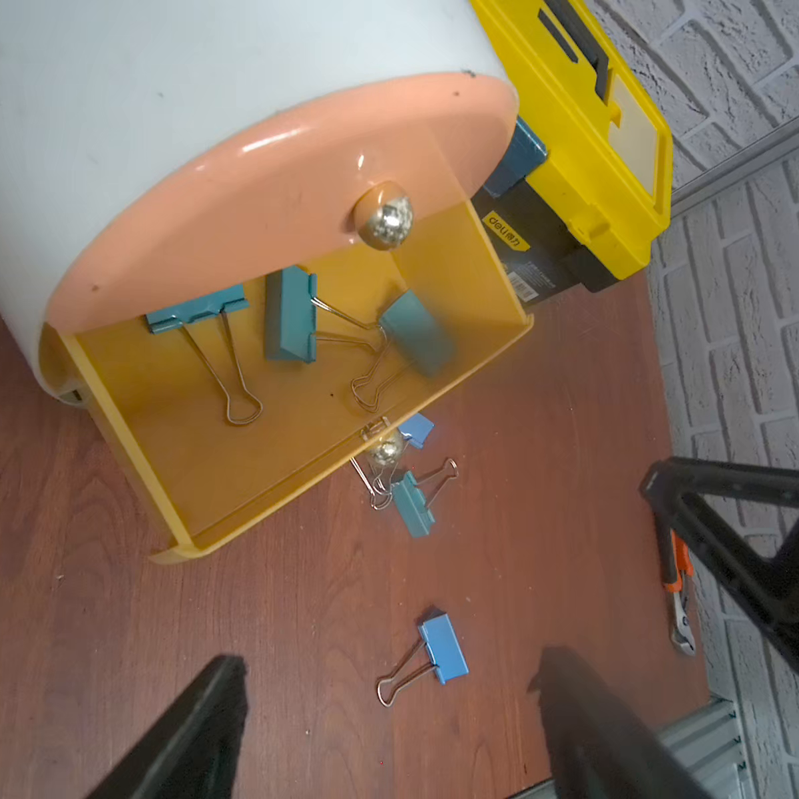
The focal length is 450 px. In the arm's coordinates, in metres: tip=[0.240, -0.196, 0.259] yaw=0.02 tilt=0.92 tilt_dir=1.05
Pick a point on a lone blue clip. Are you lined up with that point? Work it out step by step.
Lone blue clip: at (445, 650)
Spot straight below the gripper: (184, 586)
Gap right in the picture ≈ 0.209 m
Gap up in the picture ≈ -0.057 m
Picture right, in the arm's axes = (cos(yaw), sin(yaw)) = (cos(0.02), sin(0.02)) = (1.000, 0.020)
Picture up, in the arm's axes = (-sin(yaw), cos(yaw)) = (-0.020, 1.000)
Move = gap right × picture right + gap up × picture up = 0.209 × (1.000, 0.020) + (-0.057) × (-0.020, 1.000) = (0.210, -0.053) m
Target = tip + move = (0.240, -0.196) + (0.210, -0.053) = (0.450, -0.249) m
Length of the move = √(0.210² + (-0.053)²) = 0.217 m
Lined up (within 0.02 m)? 0.217 ≥ 0.02, so no
